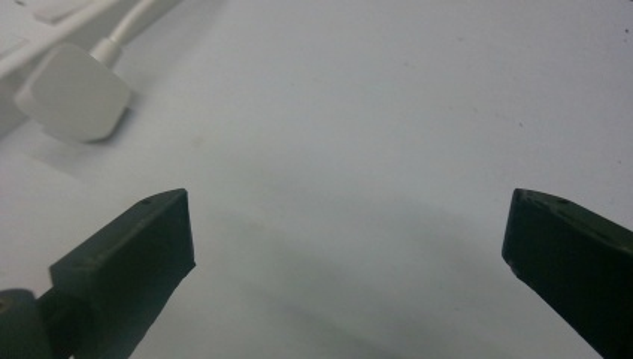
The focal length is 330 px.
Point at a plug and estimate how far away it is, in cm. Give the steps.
Position in the image: (72, 93)
Opposite edges: (48, 131), (102, 65)
Apparent size = √((102 − 48)² + (131 − 65)²) = 85 px
Real size ≈ 4.0 cm
Distance from the camera = focal length × real size ÷ apparent size = 330 × 4.0 ÷ 85 = 15.5 cm
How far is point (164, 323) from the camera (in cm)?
12.0
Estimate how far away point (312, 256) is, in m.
0.136
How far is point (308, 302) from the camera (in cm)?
12.6
